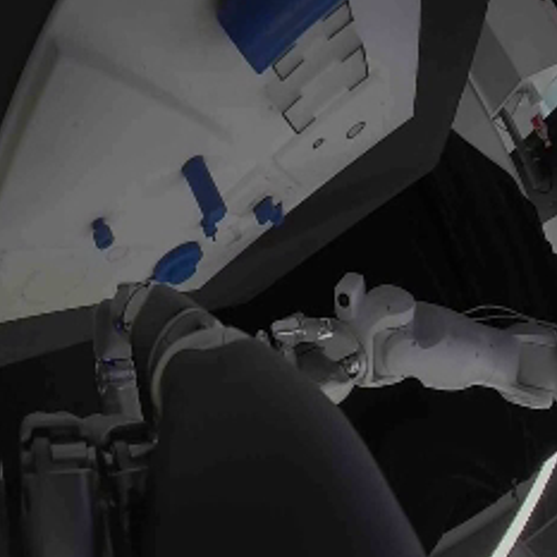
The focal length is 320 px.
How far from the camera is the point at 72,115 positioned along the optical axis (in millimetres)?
121

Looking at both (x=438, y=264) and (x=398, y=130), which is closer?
(x=398, y=130)

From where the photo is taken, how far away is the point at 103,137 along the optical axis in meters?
0.144

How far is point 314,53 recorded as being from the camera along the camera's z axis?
19.2 centimetres

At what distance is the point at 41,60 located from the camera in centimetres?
10.0

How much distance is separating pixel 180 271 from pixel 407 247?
1020 mm

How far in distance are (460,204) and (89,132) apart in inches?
62.10

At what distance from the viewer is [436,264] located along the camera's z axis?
1315 mm

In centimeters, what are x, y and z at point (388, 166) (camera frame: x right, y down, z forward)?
(18.9, -15.6, 55.0)

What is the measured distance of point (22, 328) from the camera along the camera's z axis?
0.255 m

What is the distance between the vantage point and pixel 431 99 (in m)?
0.395

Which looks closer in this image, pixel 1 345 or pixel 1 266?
pixel 1 266

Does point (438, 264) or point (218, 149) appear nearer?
point (218, 149)

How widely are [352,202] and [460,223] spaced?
1.030m

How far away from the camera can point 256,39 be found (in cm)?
13.4

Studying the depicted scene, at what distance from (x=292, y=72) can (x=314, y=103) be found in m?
0.039

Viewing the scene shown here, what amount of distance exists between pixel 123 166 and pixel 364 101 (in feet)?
0.743

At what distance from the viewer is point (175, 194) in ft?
0.775

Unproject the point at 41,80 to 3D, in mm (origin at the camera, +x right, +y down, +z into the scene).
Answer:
(-87, -71, 101)

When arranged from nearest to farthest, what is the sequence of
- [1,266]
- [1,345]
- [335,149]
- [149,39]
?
[149,39]
[1,266]
[1,345]
[335,149]

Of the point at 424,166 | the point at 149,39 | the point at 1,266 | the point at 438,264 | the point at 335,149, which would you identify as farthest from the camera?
the point at 438,264

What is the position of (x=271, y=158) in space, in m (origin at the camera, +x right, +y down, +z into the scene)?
(-0.004, -0.089, 0.302)

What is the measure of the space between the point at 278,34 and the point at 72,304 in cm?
27.7
